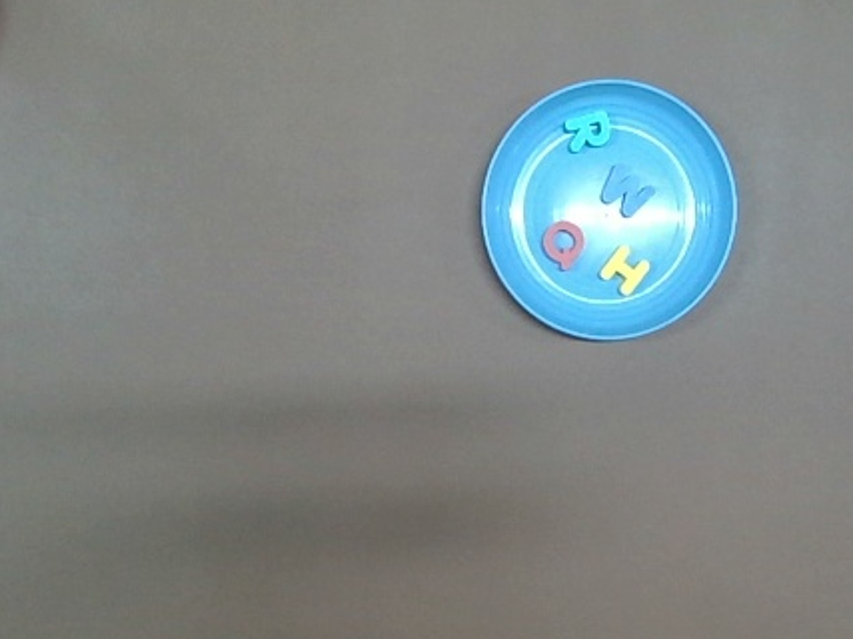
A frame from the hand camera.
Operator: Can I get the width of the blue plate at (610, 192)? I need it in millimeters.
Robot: 197
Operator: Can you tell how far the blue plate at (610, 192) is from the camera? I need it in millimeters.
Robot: 612
